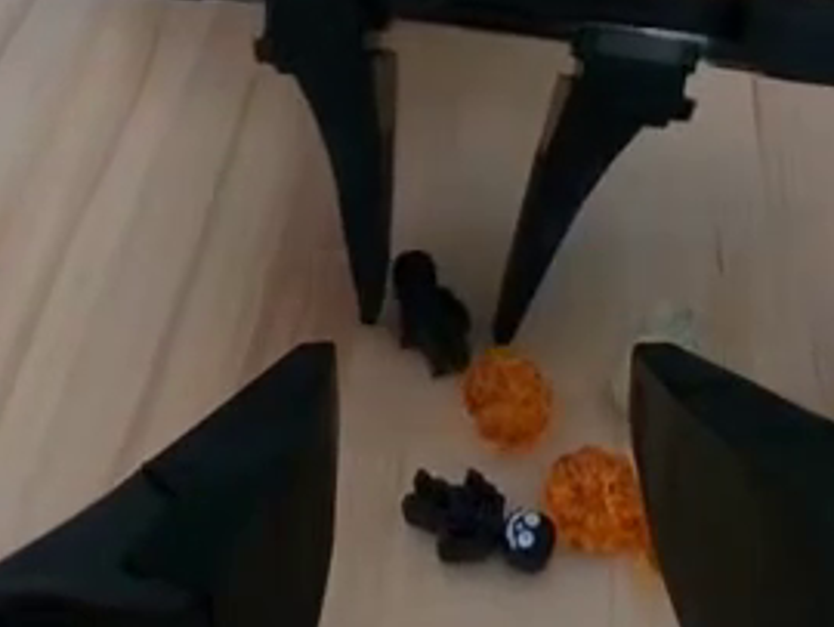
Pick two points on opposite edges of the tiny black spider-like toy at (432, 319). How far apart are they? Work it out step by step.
Actual span ≈ 3.3 cm
Opposite edges: (426, 256), (439, 375)
Span in the image = √((439 − 426)² + (375 − 256)²) = 120 px
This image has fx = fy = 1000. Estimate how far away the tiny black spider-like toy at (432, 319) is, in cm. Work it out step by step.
Depth = focal length × actual span ÷ span in the image = 1000 × 3.3 ÷ 120 = 27.5 cm
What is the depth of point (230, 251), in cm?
28.7
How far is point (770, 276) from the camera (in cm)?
27.3
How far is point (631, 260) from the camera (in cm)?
27.9
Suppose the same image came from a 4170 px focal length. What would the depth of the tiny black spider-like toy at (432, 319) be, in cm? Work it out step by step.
Depth = focal length × actual span ÷ span in the image = 4170 × 3.3 ÷ 120 = 114.7 cm
